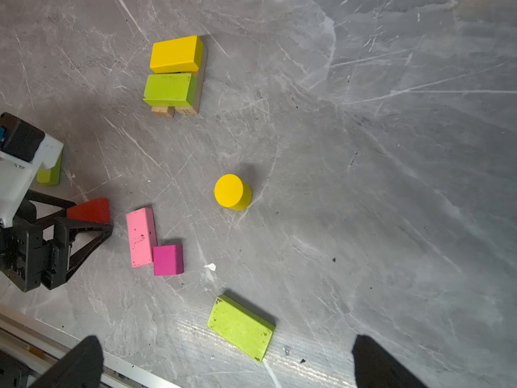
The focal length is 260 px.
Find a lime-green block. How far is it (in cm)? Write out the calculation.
Location: (233, 321)
Endpoints: (212, 310), (268, 344)
Span in the image = sqrt((268 - 212)^2 + (344 - 310)^2) = 66 px
Physical span: about 5.9 cm
Distance = focal length * physical span / span in the image = 260 * 5.9 / 66 = 23.2 cm
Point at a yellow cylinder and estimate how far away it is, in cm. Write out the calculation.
Location: (233, 193)
Endpoints: (222, 205), (242, 181)
Span in the image = sqrt((242 - 222)^2 + (205 - 181)^2) = 31 px
Physical span: about 2.9 cm
Distance = focal length * physical span / span in the image = 260 * 2.9 / 31 = 24.3 cm
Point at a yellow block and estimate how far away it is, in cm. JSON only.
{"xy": [175, 54], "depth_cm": 29.0}
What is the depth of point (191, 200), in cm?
29.2
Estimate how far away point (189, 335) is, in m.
0.273
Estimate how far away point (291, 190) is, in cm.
25.1
